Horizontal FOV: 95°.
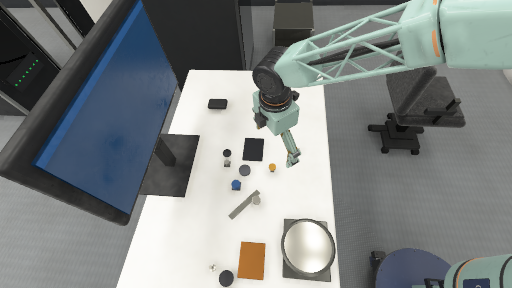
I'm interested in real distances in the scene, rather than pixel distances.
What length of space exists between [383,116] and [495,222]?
107.1 cm

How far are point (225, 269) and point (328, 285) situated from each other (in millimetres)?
390

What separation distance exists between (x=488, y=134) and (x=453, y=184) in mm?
643

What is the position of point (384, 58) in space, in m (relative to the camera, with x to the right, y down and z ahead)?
(1.387, -0.923, 2.554)

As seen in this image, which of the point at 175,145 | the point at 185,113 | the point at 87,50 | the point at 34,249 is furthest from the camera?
the point at 34,249

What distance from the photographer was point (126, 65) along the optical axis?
29.75 inches

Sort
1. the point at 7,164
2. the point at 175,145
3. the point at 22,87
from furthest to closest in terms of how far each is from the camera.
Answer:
the point at 22,87
the point at 175,145
the point at 7,164

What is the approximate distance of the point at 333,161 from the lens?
76.74 inches

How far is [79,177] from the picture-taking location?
59.5 cm

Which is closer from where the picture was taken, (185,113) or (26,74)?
(185,113)

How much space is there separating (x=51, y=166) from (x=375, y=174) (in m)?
1.95

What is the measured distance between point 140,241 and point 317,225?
0.73 m

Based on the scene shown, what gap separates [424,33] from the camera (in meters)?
0.30

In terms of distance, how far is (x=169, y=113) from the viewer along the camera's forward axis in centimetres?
231.5

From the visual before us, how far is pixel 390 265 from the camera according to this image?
1313 mm

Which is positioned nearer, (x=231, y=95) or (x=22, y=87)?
(x=231, y=95)

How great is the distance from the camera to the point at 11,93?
7.119ft

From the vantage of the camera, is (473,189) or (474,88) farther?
(474,88)

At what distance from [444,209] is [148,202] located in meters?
1.96

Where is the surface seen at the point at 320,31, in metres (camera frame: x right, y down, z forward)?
(0.780, -1.360, 2.861)

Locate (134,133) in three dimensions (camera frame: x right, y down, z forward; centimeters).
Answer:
(-41.8, -3.6, 81.4)

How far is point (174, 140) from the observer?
123.8 centimetres

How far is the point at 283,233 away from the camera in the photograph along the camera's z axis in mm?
912
